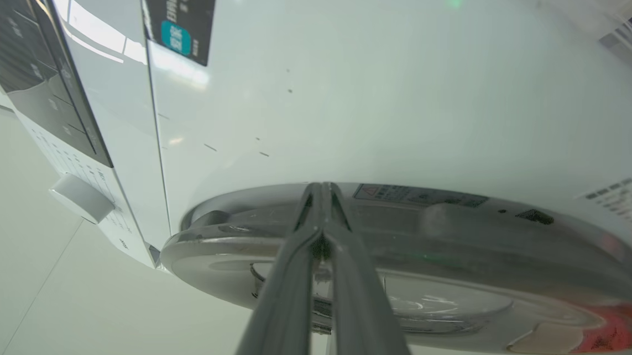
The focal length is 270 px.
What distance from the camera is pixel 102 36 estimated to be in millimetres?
116

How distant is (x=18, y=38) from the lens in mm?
132

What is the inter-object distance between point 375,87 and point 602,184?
13.5 cm

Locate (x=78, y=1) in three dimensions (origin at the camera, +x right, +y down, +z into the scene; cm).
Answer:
(-9.6, -7.1, 10.5)

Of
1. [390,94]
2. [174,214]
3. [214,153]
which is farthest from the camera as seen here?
[174,214]

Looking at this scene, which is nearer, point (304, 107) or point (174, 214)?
point (304, 107)

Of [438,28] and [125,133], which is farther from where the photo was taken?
[125,133]

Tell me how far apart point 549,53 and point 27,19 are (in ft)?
0.730

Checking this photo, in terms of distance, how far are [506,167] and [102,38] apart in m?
0.201

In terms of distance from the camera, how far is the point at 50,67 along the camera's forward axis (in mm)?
141

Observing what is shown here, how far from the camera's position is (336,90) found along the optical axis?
116 mm

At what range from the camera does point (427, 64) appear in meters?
0.101

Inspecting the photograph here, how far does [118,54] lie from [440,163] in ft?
0.539

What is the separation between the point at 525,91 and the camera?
0.339ft

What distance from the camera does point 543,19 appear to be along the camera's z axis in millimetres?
85

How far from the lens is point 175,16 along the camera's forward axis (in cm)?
10.2

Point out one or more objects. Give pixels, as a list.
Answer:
- door [491, 238]

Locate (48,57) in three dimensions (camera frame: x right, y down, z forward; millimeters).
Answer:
(-139, -63, 136)
